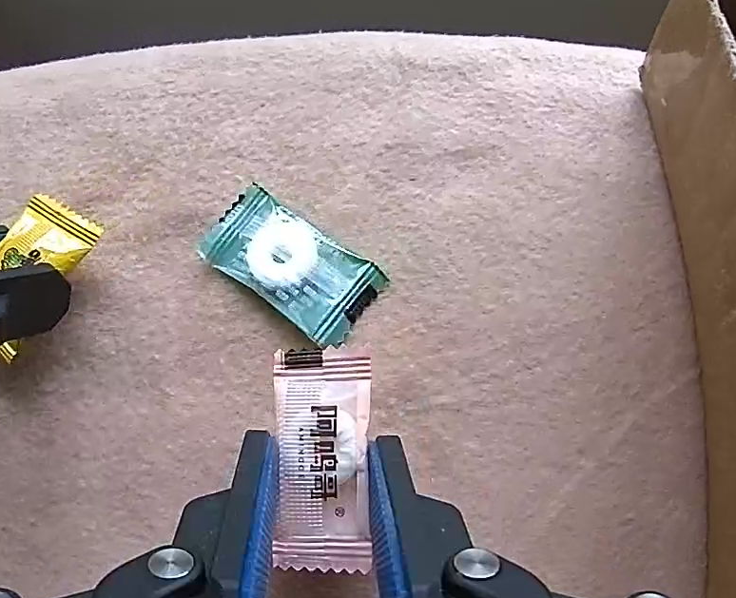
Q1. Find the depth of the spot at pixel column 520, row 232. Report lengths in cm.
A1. ~15.5 centimetres

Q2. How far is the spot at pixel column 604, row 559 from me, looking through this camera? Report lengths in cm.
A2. ~12.7 centimetres

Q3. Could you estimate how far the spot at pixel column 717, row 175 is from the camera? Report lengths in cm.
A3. ~11.7 centimetres

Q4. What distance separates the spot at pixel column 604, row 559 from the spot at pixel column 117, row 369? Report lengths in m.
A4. ~0.137 metres

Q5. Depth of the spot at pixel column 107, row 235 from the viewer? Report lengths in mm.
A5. ~161 millimetres

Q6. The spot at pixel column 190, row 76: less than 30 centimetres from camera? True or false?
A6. true

